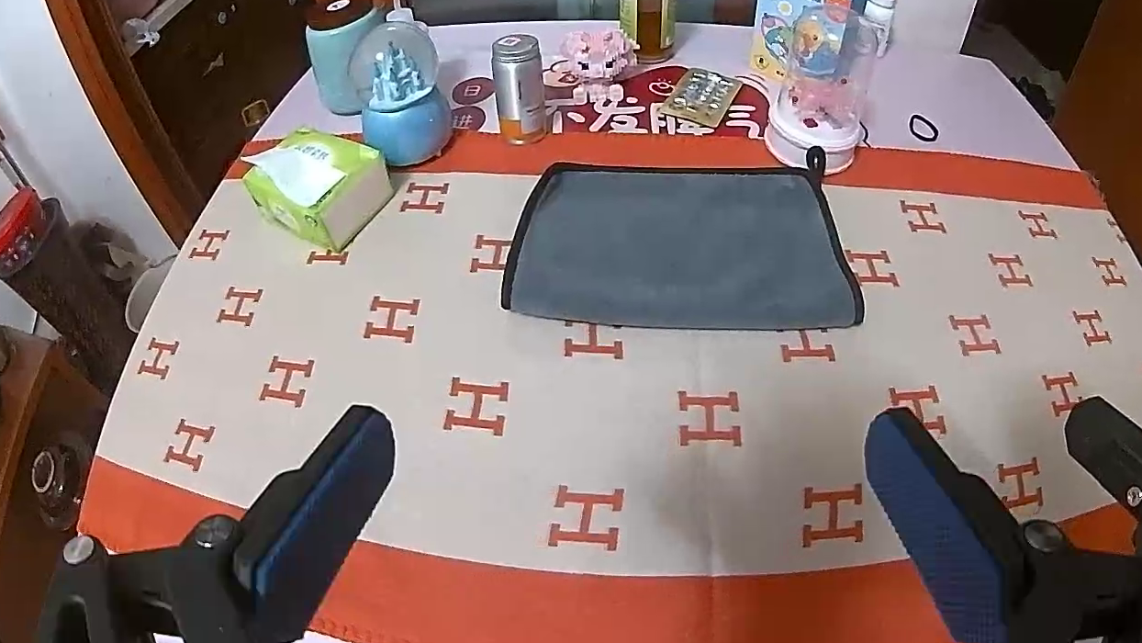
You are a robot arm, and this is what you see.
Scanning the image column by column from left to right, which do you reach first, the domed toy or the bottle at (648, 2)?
the bottle

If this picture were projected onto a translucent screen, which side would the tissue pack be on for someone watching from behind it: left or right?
right

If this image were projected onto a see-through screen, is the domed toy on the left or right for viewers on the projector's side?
right

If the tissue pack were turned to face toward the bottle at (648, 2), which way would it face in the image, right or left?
right

